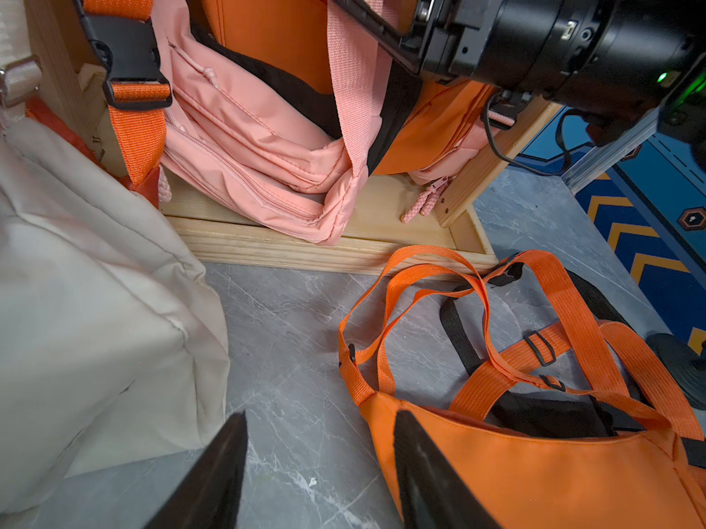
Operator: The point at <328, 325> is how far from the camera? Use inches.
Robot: 13.8
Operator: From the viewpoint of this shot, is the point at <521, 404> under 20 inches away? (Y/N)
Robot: Y
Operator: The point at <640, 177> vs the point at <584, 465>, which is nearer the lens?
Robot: point at <584, 465>
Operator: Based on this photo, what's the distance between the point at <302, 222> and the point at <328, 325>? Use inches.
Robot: 4.8
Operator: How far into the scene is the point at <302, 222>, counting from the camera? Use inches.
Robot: 11.8
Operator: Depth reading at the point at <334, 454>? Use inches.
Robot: 11.3
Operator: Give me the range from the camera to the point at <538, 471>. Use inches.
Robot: 10.9
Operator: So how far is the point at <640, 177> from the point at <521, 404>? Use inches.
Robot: 26.5
